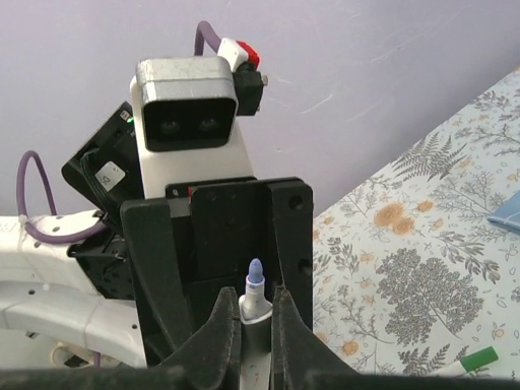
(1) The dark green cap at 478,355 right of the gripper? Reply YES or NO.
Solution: YES
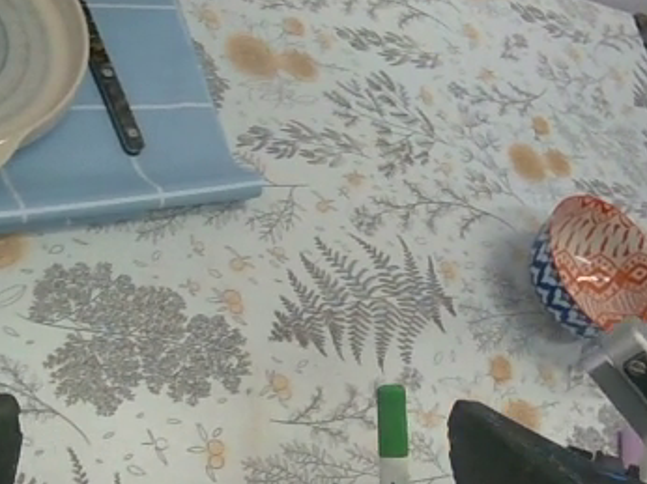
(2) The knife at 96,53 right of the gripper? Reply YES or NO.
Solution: NO
